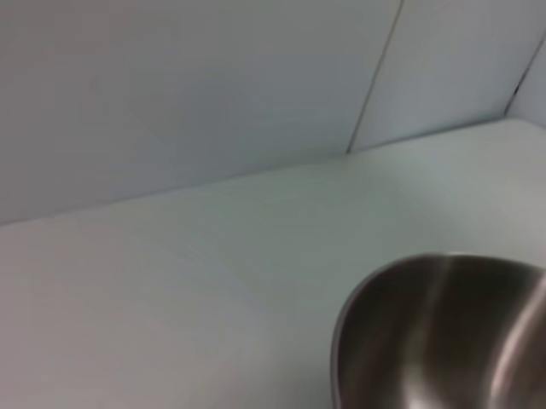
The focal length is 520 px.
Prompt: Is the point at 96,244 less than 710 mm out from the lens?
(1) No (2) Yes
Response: (2)

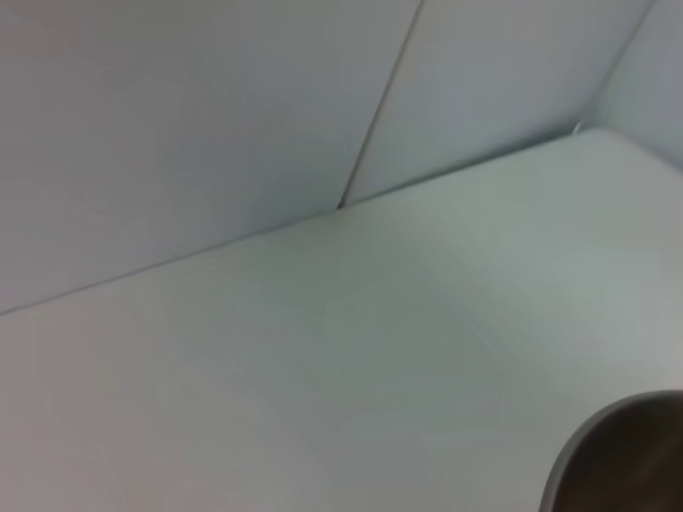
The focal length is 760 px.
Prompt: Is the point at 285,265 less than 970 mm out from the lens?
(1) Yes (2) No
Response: (1)

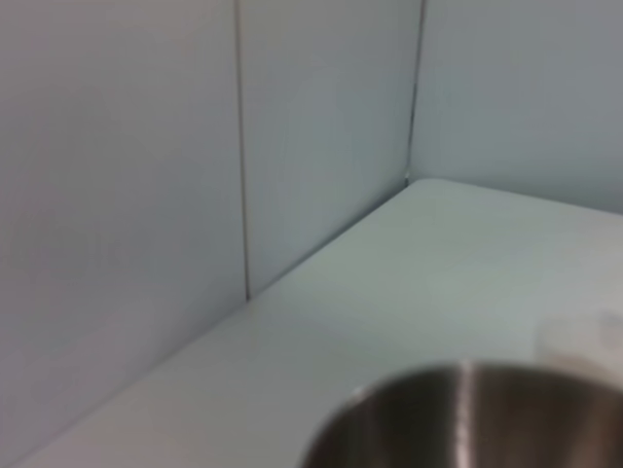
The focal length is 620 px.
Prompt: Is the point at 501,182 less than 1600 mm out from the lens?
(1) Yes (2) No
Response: (1)

